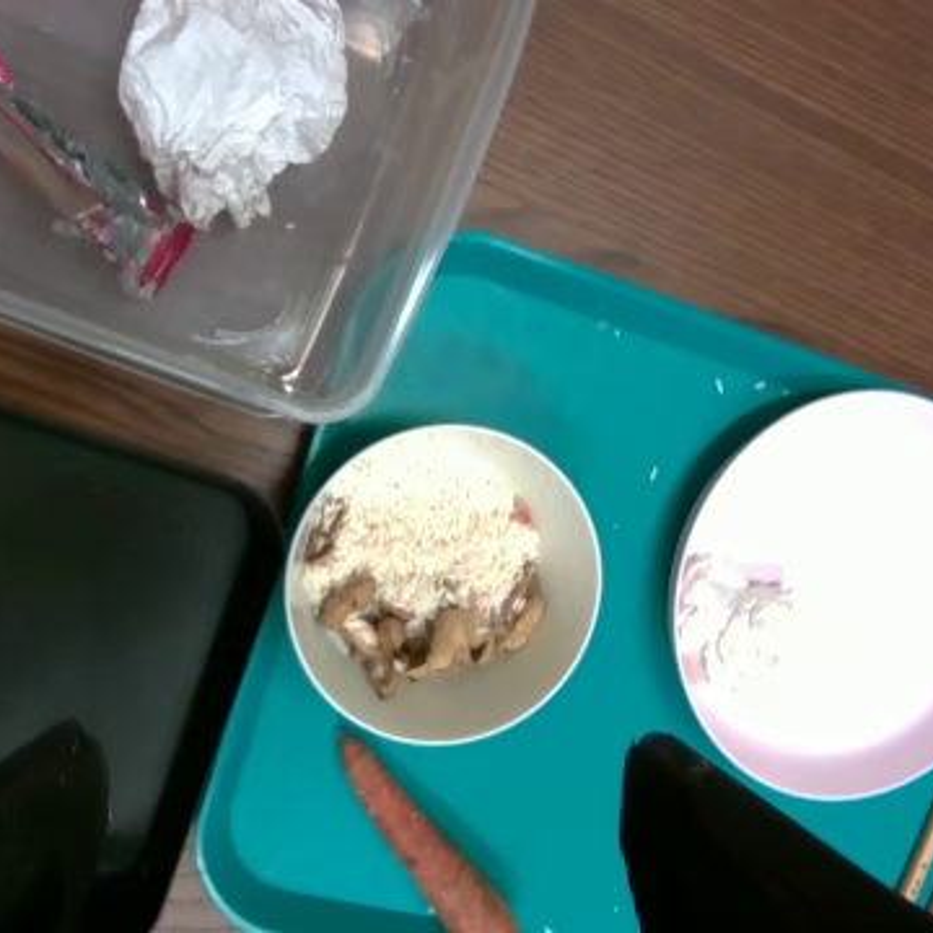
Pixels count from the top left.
The arm's lateral step to align the jaws with the bowl at (465, 703) is 37 millimeters to the right.
To bring the tool in line with the white tissue, nudge it left.
Aiming the end effector at the white tissue requires, in the camera image, a move up.
Moving straight along its axis, the tool tip reaches the level of the bowl at (465, 703) after 184 millimeters.
The distance from the fingertips to the teal serving tray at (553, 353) is 284 millimeters.
Moving straight along its axis, the tool tip reaches the level of the white tissue after 240 millimeters.
